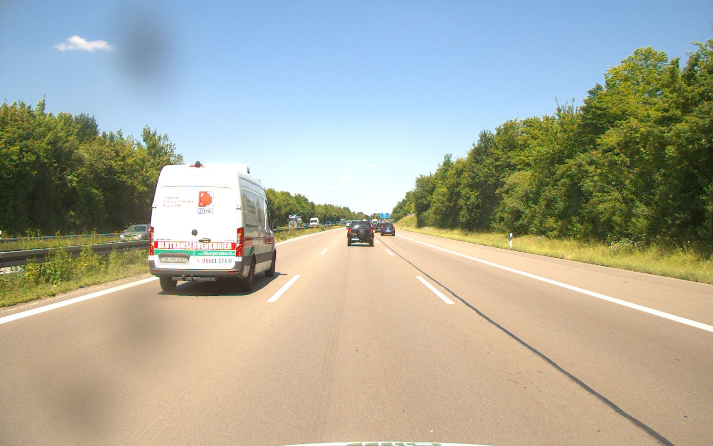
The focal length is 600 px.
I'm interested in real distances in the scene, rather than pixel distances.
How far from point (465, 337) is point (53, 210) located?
5905 centimetres

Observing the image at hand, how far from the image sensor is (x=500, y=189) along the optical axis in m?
53.4

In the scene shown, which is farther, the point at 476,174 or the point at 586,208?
the point at 476,174

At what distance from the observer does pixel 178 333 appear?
8253 mm

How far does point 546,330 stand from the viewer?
885cm

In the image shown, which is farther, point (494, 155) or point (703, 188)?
point (494, 155)

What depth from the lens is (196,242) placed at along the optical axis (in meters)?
10.8

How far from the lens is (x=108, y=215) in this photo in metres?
71.5

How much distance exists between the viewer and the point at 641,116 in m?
29.2

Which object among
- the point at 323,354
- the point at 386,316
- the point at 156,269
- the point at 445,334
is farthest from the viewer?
the point at 156,269

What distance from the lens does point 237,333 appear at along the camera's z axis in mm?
8205

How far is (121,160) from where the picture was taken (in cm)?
7182

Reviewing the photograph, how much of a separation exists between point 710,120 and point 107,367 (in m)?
22.7

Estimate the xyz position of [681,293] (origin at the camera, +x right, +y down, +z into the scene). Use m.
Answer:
(7.43, 1.64, 13.94)

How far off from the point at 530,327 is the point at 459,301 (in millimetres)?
3055

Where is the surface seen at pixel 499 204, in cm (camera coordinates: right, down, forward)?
(1356, -141, 5925)

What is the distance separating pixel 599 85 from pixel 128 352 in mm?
36106

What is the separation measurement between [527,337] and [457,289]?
5.93 metres

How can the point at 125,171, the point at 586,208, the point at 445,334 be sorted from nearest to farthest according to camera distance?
the point at 445,334, the point at 586,208, the point at 125,171

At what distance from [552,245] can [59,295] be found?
2992 centimetres

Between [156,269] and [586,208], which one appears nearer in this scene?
[156,269]

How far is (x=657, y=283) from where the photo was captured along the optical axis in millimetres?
16388

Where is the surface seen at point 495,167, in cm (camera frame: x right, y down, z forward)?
(1333, -492, 6018)
